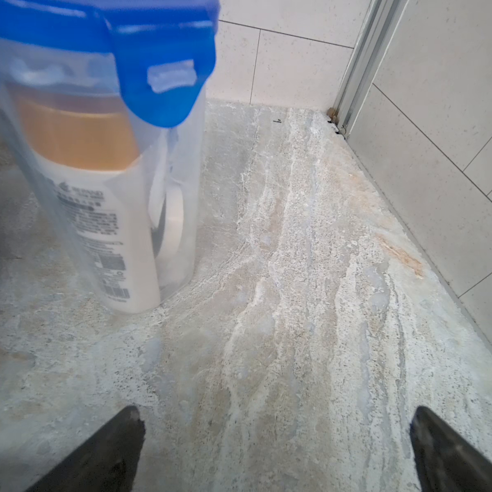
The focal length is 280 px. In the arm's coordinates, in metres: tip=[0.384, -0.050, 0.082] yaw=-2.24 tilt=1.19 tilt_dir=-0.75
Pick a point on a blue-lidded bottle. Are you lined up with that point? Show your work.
Blue-lidded bottle: at (88, 76)
Spot straight below the gripper: (240, 458)
Gap right in the image ≈ -0.061 m
Gap up in the image ≈ 0.060 m
Image right, in the arm's axes = (cos(yaw), sin(yaw)) = (cos(-2.24), sin(-2.24)) = (-0.620, -0.784)
Image up, in the arm's axes = (-sin(yaw), cos(yaw)) = (0.784, -0.620)
Move = gap right · image right + gap up · image up = -0.061 · (-0.620, -0.784) + 0.060 · (0.784, -0.620) = (0.085, 0.011) m
Target = tip + move = (0.384, -0.050) + (0.085, 0.011) = (0.469, -0.039) m
Length of the move = √(0.085² + 0.011²) = 0.086 m
Lined up (within 0.02 m)? 0.086 ≥ 0.02, so no
